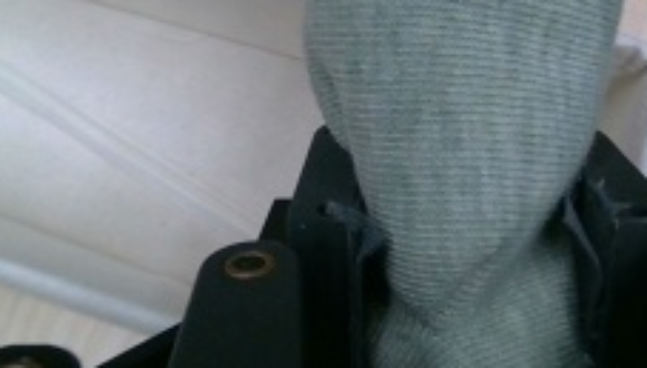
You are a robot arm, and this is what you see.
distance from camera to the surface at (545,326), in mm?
83 millimeters

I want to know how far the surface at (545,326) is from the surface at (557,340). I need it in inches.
0.1 inches

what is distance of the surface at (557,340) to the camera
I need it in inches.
3.2 inches

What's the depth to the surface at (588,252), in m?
0.080 meters

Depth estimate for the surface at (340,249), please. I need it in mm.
80 millimeters

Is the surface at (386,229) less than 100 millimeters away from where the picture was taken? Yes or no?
Yes

